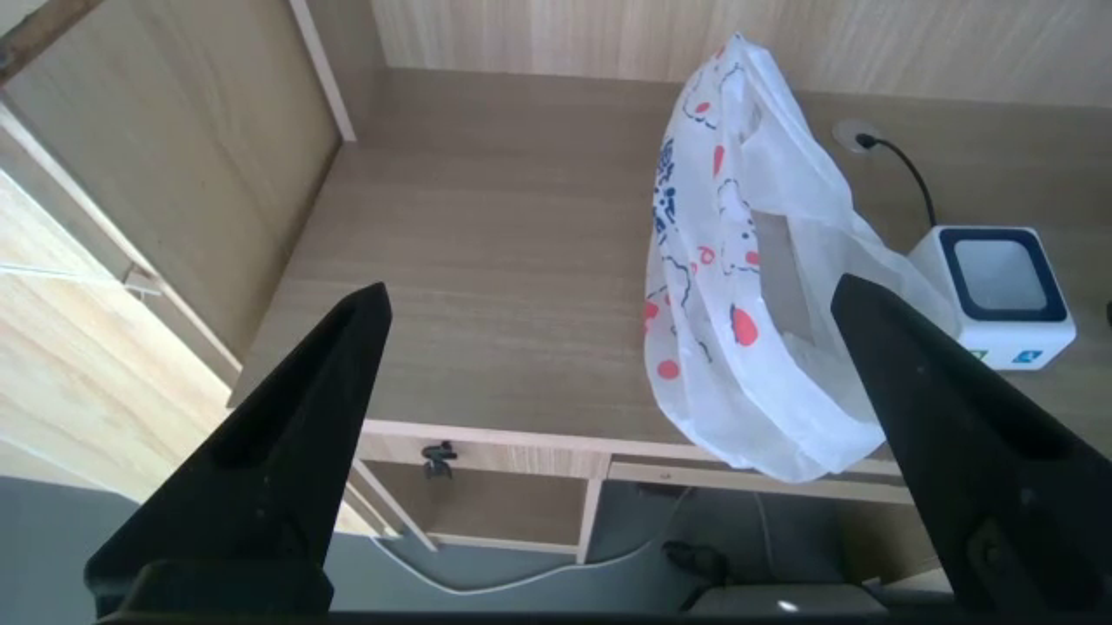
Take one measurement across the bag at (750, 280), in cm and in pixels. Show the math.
Physical size ≈ 27.6 cm
Endpoints: (660, 153), (871, 451)
Size in the image = sqrt((871 - 660)^2 + (451 - 153)^2) = 365 px
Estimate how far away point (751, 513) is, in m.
1.07
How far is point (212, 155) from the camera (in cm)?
43.9
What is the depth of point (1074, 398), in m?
0.46
